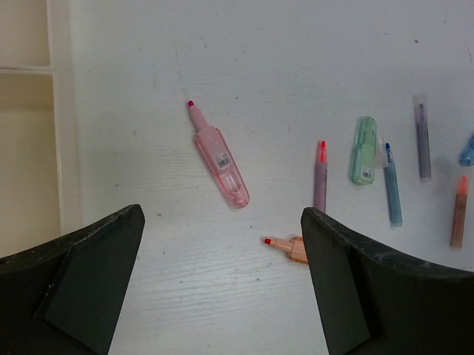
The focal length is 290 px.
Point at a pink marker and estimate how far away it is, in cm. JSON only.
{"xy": [212, 147], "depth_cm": 28.7}
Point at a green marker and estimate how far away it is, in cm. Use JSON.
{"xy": [363, 169], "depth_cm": 34.3}
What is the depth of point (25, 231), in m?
0.239
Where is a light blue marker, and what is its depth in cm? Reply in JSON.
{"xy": [389, 171], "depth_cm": 36.4}
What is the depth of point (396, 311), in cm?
6.4
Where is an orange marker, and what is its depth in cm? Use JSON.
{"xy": [461, 195], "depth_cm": 40.3}
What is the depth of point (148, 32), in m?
0.287
